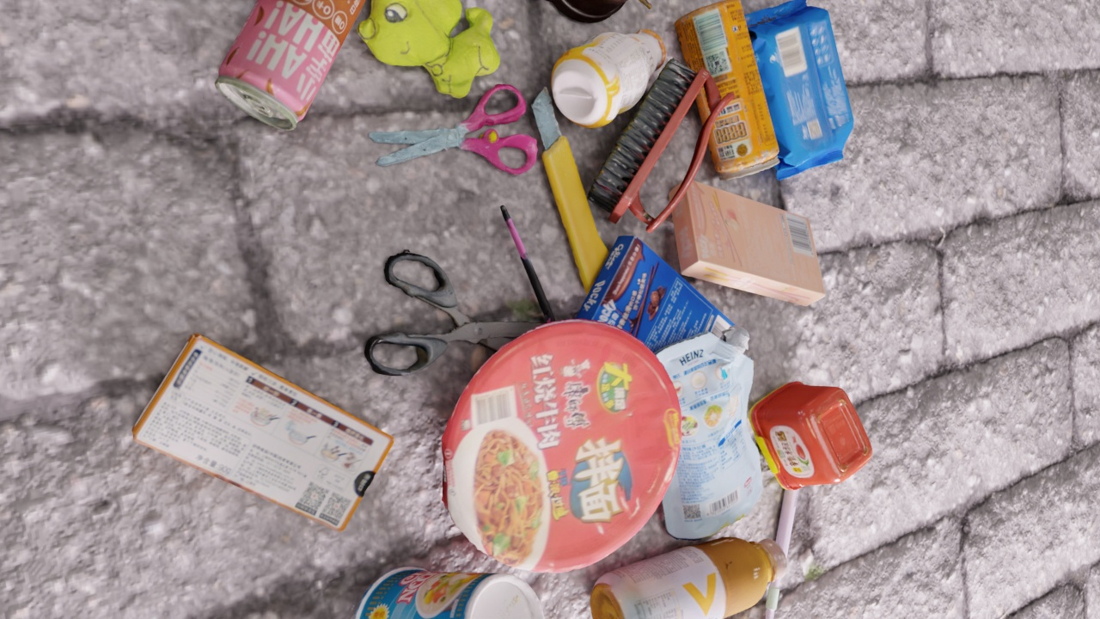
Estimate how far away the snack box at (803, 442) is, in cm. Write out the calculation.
Edge pixels: (785, 383), (835, 483)
Physical size parallel to the image plane ≈ 10.4 cm
Size in pixels = sqrt((835 - 785)^2 + (483 - 383)^2) = 112 px
Focal length ≈ 790 px
Depth = focal length * physical size / size in pixels = 790 * 10.4 / 112 = 73.4 cm
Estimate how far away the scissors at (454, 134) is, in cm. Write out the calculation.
Edge pixels: (370, 138), (523, 96)
Physical size parallel to the image plane ≈ 11.9 cm
Size in pixels = sqrt((523 - 370)^2 + (138 - 96)^2) = 159 px
Depth = focal length * physical size / size in pixels = 790 * 11.9 / 159 = 59.1 cm
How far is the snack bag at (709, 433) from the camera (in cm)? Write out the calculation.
Edge pixels: (701, 334), (715, 535)
Physical size parallel to the image plane ≈ 17.4 cm
Size in pixels = sqrt((715 - 701)^2 + (535 - 334)^2) = 201 px
Depth = focal length * physical size / size in pixels = 790 * 17.4 / 201 = 68.4 cm
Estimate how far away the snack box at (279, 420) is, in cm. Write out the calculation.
Edge pixels: (159, 387), (364, 494)
Physical size parallel to the image plane ≈ 15.6 cm
Size in pixels = sqrt((364 - 159)^2 + (494 - 387)^2) = 231 px
Depth = focal length * physical size / size in pixels = 790 * 15.6 / 231 = 53.4 cm
